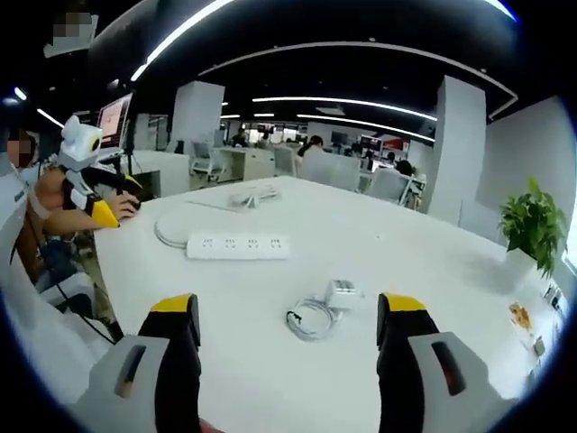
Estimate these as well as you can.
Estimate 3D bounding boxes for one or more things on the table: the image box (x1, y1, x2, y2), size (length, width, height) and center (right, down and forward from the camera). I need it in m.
- white charger with cable: [286, 280, 360, 341]; [0.101, 0.064, 0.038]; [0.047, 0.127, 0.242] m

